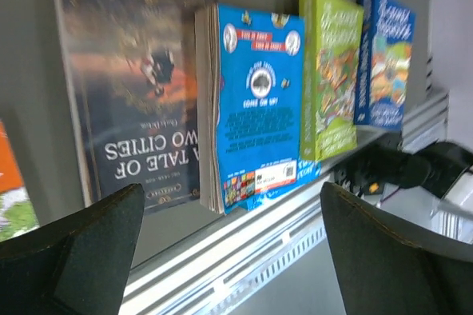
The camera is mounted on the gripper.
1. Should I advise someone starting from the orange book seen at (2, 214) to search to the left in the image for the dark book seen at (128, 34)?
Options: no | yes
no
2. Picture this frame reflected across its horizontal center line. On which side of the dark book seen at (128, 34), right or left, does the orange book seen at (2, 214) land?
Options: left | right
left
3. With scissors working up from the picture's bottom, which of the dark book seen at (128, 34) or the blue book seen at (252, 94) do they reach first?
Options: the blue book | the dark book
the blue book
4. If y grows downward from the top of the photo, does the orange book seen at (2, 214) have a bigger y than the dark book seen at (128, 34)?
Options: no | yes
yes
